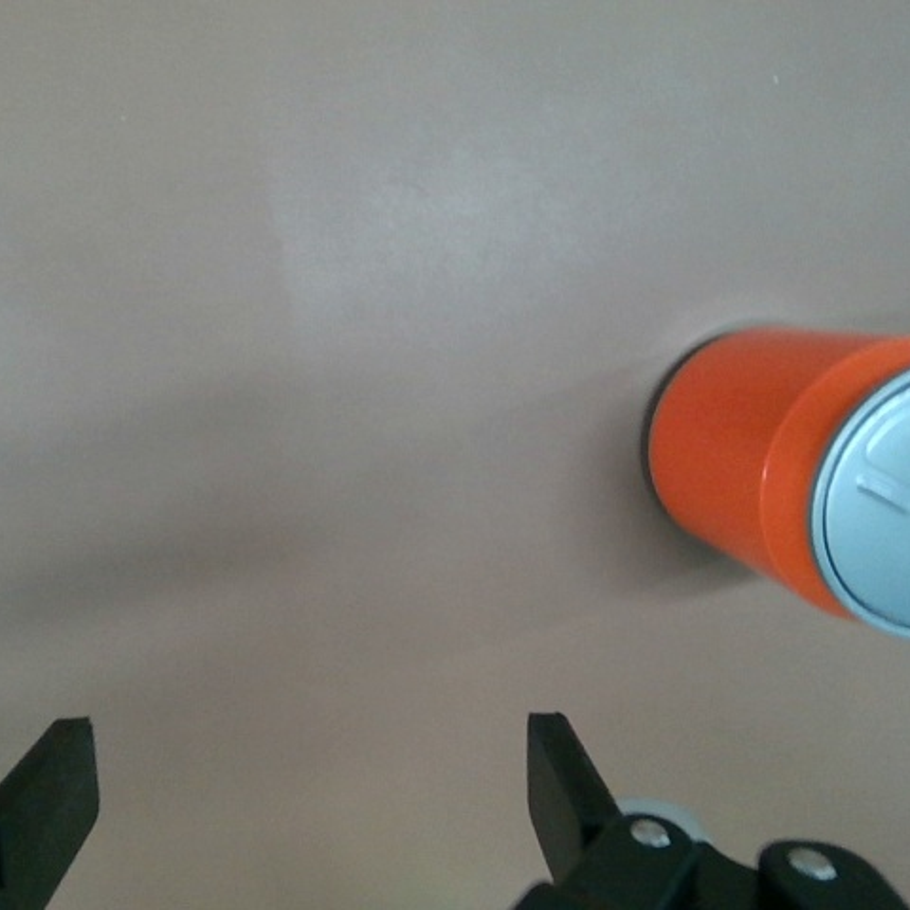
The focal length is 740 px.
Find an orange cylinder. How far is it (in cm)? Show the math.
Location: (749, 416)
Opposite edges: (739, 559), (825, 332)
Apparent size = √((825 − 739)² + (559 − 332)²) = 243 px
True size ≈ 15.9 cm
Depth = focal length × true size / apparent size = 740 × 15.9 / 243 = 48.4 cm
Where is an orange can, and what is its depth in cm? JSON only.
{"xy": [804, 450], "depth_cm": 40.9}
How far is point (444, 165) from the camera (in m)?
0.548
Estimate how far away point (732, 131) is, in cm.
55.0
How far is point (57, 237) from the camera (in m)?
0.550
